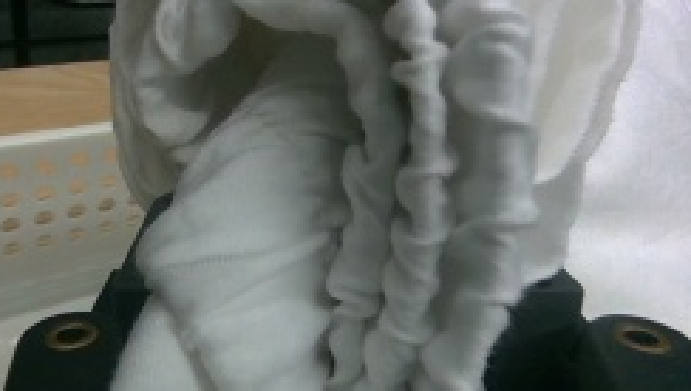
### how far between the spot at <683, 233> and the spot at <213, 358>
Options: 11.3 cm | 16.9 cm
11.3 cm

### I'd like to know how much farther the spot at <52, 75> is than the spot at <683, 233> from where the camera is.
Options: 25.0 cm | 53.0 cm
25.0 cm

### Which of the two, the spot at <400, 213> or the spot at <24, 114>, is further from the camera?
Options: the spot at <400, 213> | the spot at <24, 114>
the spot at <24, 114>

